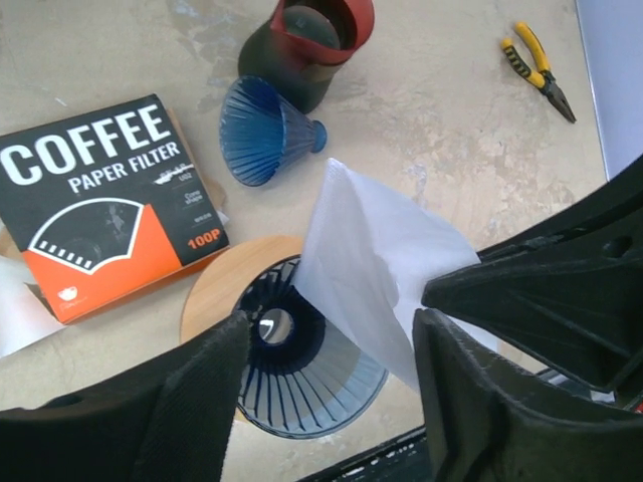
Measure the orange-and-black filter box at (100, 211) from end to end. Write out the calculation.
Real size ≈ 13.2 cm
Endpoints: (58, 121), (136, 288)
Size in pixels = √((136 - 58)² + (288 - 121)²) = 184 px
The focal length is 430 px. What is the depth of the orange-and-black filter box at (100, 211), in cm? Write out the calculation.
Depth = focal length × real size / size in pixels = 430 × 13.2 / 184 = 30.8 cm
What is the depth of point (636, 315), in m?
0.144
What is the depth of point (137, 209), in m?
0.324
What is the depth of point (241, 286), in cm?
26.7
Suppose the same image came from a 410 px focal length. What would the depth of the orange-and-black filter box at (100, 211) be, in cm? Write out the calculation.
Depth = focal length × real size / size in pixels = 410 × 13.2 / 184 = 29.4 cm
